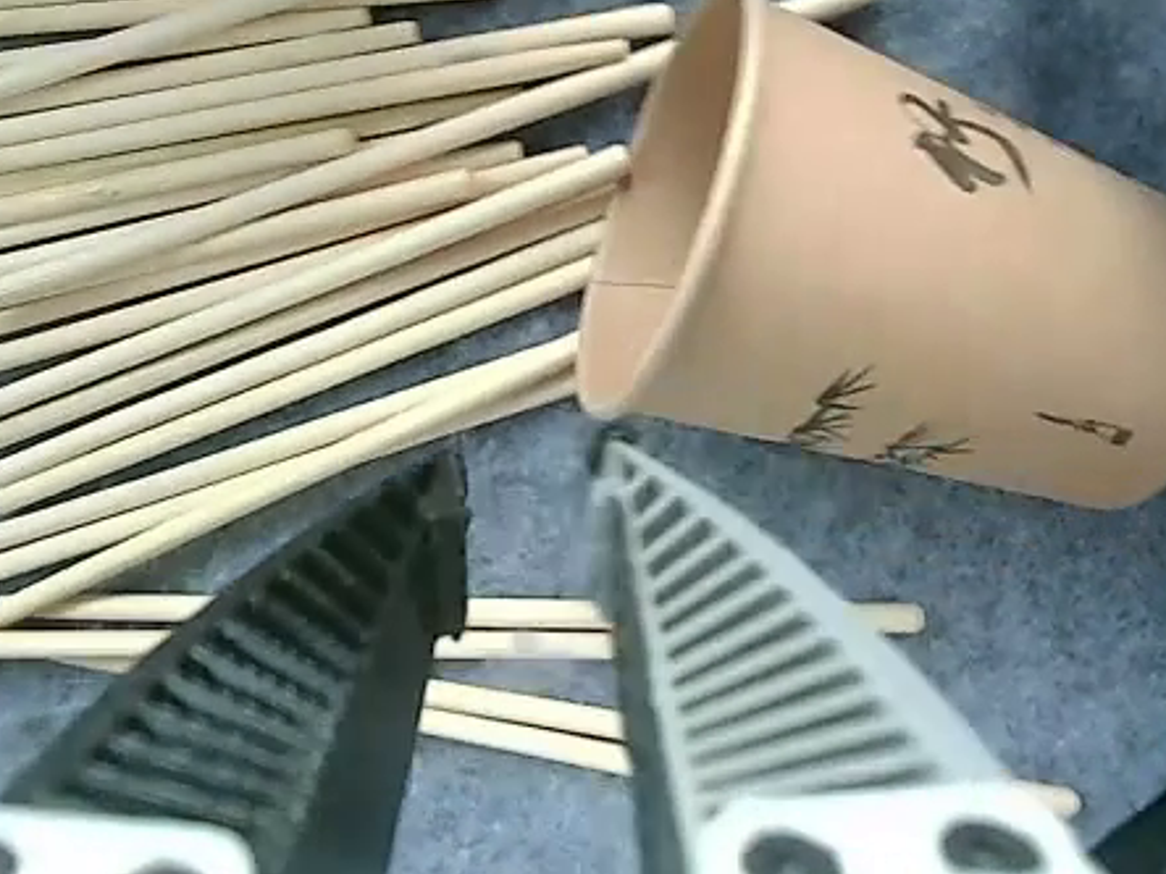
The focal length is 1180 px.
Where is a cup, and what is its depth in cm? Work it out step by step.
Position in the image: (925, 279)
Edge pixels: (833, 452), (1011, 118)
Apparent size = √((1011 - 833)² + (452 - 118)²) = 378 px
Physical size ≈ 5.8 cm
Depth = focal length · physical size / apparent size = 1180 · 5.8 / 378 = 18.1 cm
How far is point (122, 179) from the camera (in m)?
0.238
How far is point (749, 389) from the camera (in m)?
0.177
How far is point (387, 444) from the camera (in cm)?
23.9
